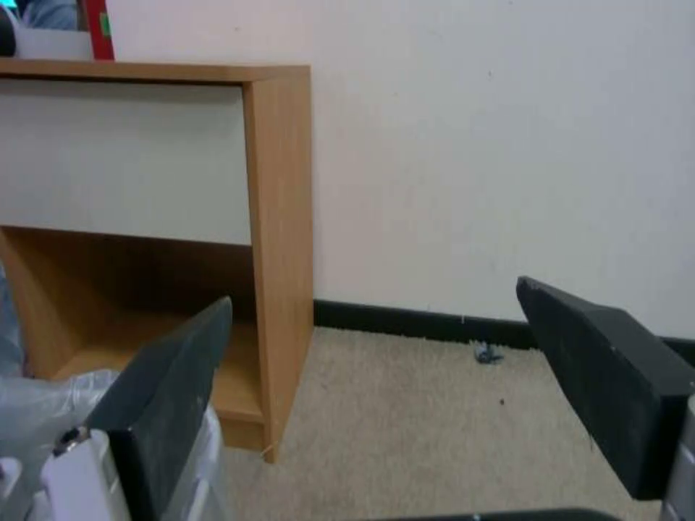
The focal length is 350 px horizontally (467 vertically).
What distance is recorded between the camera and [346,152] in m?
0.775

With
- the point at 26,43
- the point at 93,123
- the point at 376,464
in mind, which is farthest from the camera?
the point at 26,43

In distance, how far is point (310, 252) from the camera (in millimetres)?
795

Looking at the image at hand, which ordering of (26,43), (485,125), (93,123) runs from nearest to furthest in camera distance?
1. (93,123)
2. (485,125)
3. (26,43)

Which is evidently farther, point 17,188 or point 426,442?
point 426,442

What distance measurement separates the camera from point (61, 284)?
1.978 ft

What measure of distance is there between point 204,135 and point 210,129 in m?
0.011

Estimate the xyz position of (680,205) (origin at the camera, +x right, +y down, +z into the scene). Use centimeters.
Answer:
(69.9, -9.0, 73.9)

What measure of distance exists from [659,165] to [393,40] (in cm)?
57.8

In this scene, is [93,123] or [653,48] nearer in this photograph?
[93,123]

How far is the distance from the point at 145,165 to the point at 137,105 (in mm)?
57

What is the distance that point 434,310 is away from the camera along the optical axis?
0.889 m

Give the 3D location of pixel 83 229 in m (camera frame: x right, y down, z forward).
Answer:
(-0.378, -0.036, 0.497)

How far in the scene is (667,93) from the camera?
2.206 feet

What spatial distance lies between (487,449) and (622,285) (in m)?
0.481

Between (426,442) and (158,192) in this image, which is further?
(426,442)

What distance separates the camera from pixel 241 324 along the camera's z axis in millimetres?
741

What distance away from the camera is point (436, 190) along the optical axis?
2.574 feet

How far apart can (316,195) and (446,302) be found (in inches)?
14.80

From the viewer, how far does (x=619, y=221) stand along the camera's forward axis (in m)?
0.765

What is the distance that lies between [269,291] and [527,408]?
54.6cm

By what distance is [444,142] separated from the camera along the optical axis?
748 mm

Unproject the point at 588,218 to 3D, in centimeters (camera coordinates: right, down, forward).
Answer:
(52.7, -7.3, 77.0)
